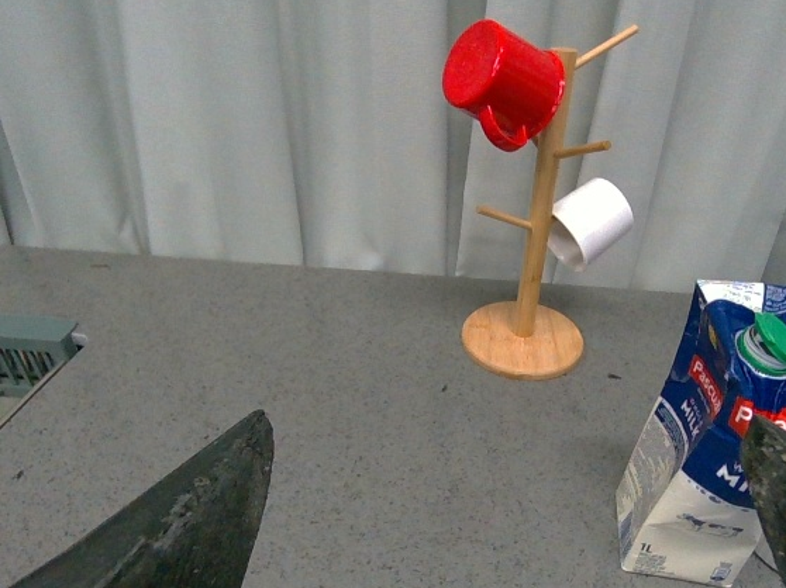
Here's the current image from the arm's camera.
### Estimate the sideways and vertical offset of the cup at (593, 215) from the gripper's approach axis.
122 mm to the right, then 100 mm down

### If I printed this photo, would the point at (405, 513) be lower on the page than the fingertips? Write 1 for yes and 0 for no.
1

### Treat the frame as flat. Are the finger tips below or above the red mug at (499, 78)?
below

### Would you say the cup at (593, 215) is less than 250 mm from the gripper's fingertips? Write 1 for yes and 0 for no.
0

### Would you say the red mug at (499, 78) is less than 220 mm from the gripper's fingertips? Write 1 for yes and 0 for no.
0

